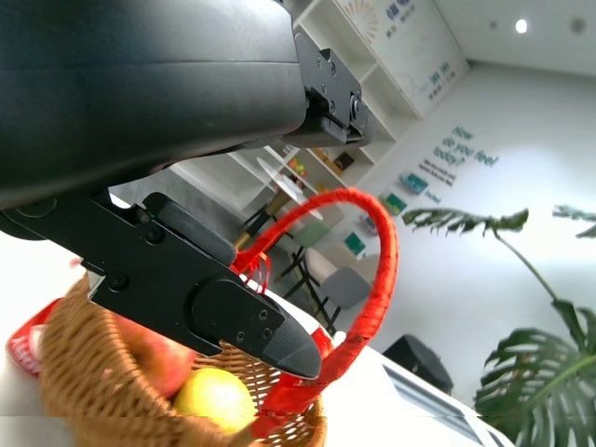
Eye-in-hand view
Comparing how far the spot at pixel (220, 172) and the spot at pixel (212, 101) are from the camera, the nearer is the spot at pixel (212, 101).
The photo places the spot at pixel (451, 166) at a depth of 3.23 m.
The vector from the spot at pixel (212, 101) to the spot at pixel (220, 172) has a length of 3.69 m.
